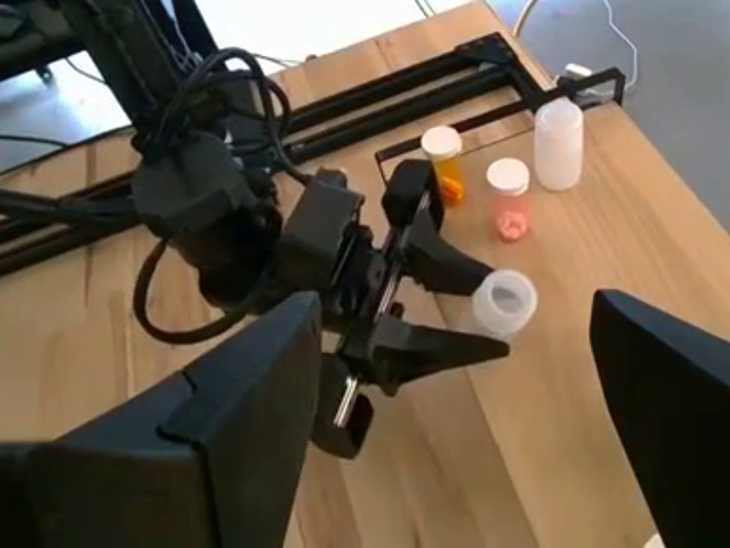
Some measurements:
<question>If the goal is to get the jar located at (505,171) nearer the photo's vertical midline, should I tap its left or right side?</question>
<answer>right</answer>
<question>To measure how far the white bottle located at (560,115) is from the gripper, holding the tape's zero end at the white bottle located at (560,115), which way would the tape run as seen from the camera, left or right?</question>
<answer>left</answer>
